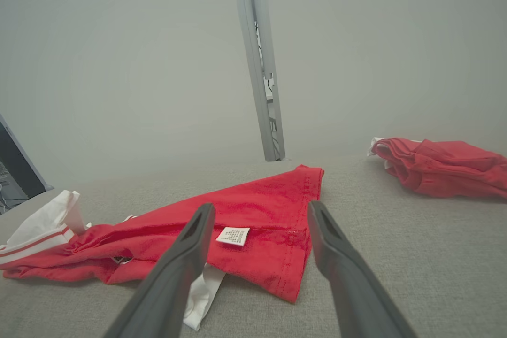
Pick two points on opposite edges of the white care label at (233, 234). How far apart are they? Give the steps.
Real span ≈ 2.5 cm
Edges: (221, 232), (246, 237)
Apparent span = √((246 - 221)² + (237 - 232)²) = 25 px
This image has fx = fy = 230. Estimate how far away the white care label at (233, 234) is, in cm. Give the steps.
Depth = focal length × real span / apparent span = 230 × 2.5 / 25 = 23.0 cm
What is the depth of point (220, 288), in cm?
20.9
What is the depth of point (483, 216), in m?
0.23
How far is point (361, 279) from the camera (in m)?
0.07
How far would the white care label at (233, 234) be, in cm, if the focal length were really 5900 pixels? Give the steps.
Depth = focal length × real span / apparent span = 5900 × 2.5 / 25 = 590.0 cm
